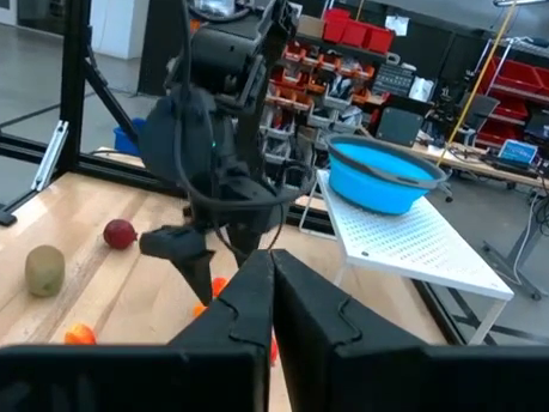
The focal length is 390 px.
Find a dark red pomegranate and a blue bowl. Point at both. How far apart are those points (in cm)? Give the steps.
Dark red pomegranate: at (121, 236), depth ≈ 60.0 cm
Blue bowl: at (380, 177), depth ≈ 55.8 cm
Gap in the image plane ≈ 39.6 cm
Depth gap = 60.0 − 55.8 = 4.2 cm
Straight-line distance = √(gap in the image plane² + depth gap²) = √(39.6² + 4.2²) = 39.8 cm
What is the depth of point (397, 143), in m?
2.31
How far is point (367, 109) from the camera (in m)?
2.44
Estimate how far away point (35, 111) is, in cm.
323.9
